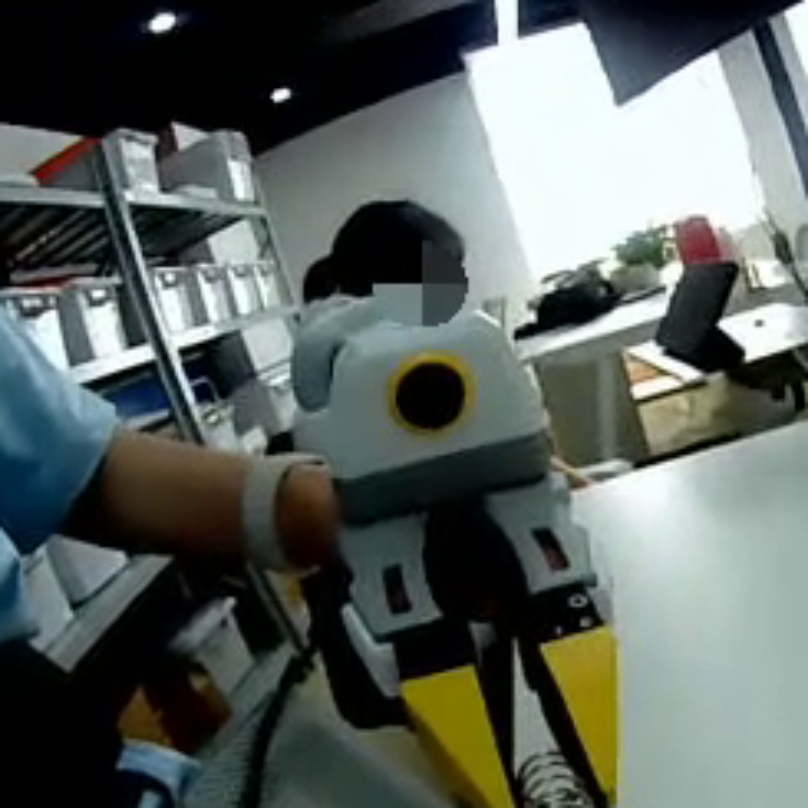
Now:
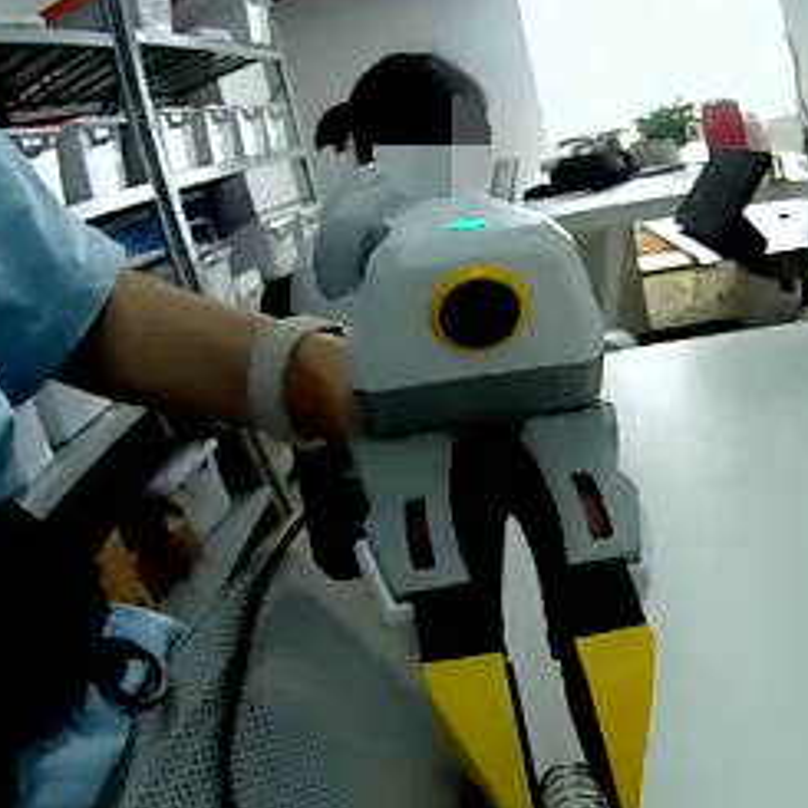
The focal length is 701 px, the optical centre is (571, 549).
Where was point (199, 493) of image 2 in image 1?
[221, 651]
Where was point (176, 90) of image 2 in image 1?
[168, 250]
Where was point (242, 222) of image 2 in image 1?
[242, 381]
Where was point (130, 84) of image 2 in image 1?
[122, 243]
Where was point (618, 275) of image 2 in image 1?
[613, 406]
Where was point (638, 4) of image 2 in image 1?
[599, 131]
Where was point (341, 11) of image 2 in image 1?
[319, 163]
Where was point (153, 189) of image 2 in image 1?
[152, 349]
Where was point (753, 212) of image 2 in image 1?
[729, 323]
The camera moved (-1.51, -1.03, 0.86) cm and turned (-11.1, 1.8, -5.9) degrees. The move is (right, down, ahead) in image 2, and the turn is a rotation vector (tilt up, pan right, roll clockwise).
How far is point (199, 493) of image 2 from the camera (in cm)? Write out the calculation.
In image 1: (221, 651)
Lens distortion: too large to triangulate
Estimated depth ~ 183.3 cm
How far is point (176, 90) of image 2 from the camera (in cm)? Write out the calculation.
In image 1: (168, 250)
Lens distortion: too large to triangulate
Estimated depth ~ 234.3 cm
